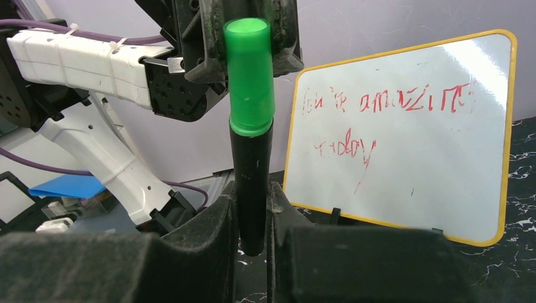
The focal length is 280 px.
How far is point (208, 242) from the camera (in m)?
0.067
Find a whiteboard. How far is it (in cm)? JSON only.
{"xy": [401, 122], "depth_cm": 41.7}
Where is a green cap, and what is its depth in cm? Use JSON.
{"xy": [246, 31], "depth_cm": 7.5}
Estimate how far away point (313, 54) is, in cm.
58.9
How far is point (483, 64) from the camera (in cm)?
35.2
